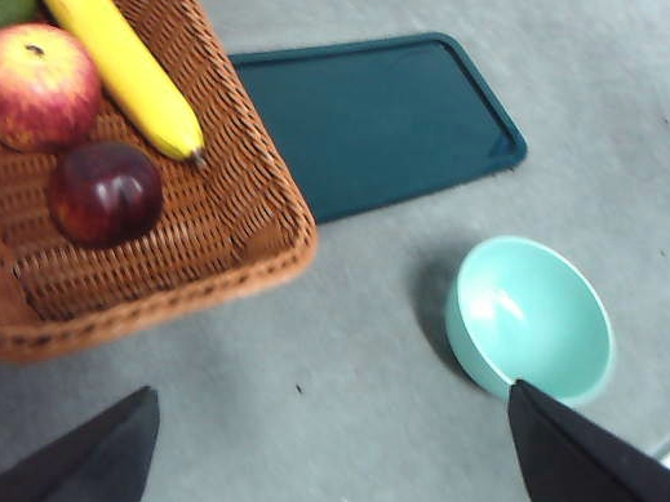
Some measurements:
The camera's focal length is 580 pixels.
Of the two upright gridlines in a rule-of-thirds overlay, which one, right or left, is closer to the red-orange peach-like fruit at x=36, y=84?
left
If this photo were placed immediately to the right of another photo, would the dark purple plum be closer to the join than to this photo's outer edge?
yes
